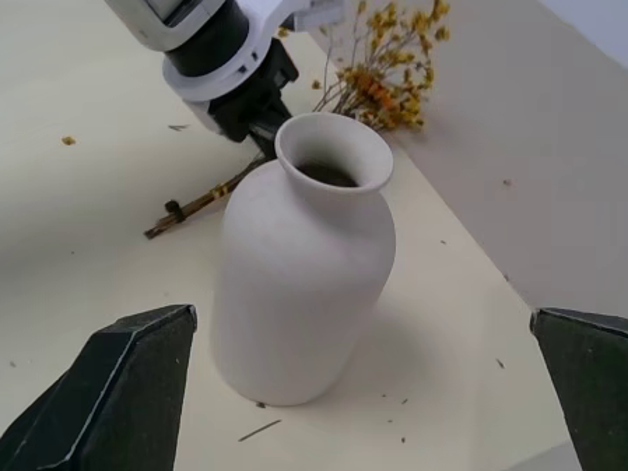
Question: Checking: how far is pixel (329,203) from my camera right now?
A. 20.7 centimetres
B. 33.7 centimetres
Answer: A. 20.7 centimetres

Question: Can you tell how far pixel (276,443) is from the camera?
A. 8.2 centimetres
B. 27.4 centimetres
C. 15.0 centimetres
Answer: B. 27.4 centimetres

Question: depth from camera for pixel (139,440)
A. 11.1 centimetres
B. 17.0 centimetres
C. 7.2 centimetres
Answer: C. 7.2 centimetres

